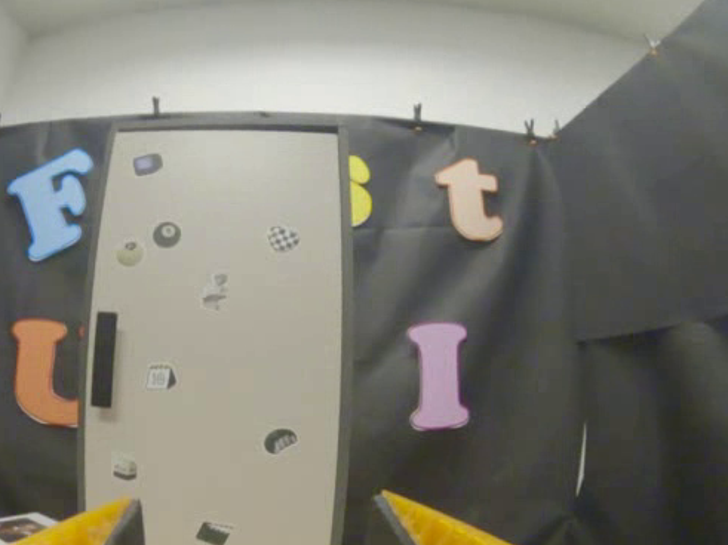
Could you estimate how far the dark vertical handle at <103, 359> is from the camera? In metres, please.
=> Around 0.573 m.
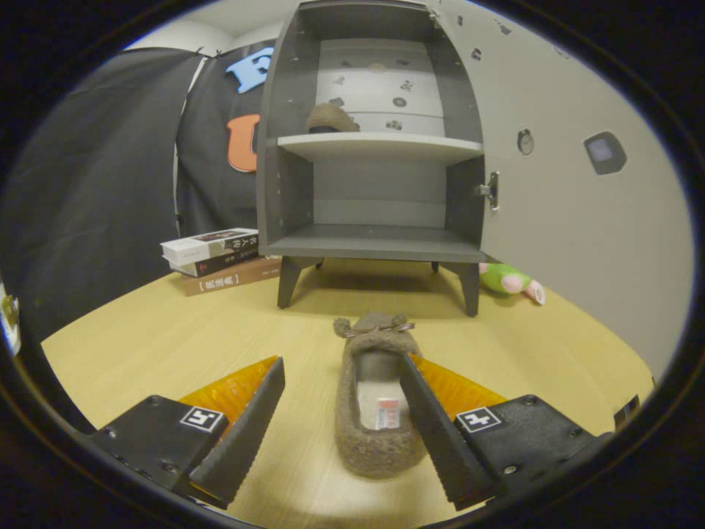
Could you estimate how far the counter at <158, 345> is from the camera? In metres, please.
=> Around 0.247 m.
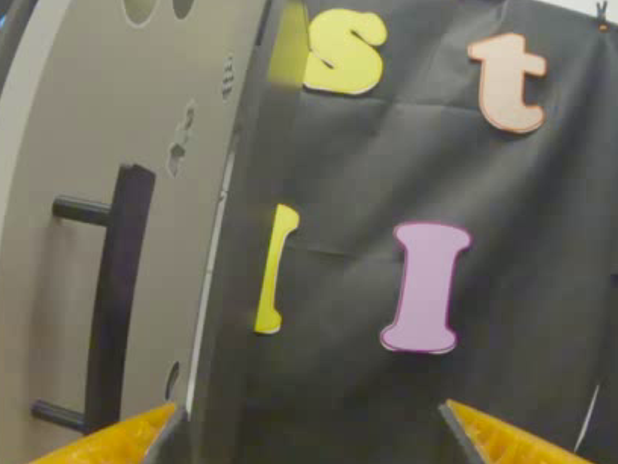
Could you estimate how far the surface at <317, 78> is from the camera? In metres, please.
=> Around 0.947 m.
